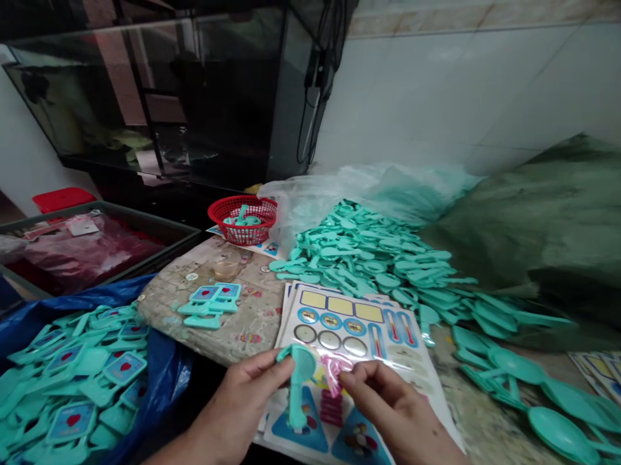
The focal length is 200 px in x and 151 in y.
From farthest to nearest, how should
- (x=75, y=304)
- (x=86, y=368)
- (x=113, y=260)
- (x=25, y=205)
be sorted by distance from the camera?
(x=25, y=205)
(x=113, y=260)
(x=75, y=304)
(x=86, y=368)

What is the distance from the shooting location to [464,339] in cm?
42.4

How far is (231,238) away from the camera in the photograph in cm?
52.6

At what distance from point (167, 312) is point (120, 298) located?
221 mm

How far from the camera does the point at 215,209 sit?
474 millimetres

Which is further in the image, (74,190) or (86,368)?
(74,190)

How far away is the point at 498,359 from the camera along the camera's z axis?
1.275 feet

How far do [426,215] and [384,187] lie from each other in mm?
225

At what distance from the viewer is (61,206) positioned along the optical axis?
1.008m

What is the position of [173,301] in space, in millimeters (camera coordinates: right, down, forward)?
(-258, 176, 329)

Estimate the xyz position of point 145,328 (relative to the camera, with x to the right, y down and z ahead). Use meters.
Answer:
(-0.331, 0.261, 0.335)

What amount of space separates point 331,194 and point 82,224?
101.6 centimetres

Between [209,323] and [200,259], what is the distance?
0.688ft

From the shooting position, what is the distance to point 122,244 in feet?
2.296

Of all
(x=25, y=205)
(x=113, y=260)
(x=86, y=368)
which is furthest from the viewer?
(x=25, y=205)

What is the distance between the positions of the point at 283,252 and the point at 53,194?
5.620 feet

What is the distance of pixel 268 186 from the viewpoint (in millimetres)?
495

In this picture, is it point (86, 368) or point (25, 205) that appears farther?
point (25, 205)

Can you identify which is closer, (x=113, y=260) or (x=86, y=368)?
(x=86, y=368)

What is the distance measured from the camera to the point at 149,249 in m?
0.762

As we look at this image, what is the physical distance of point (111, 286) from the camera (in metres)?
0.377

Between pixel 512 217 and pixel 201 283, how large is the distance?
68.5 cm

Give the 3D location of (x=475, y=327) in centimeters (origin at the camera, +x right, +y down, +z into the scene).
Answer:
(29.2, 23.5, 45.4)
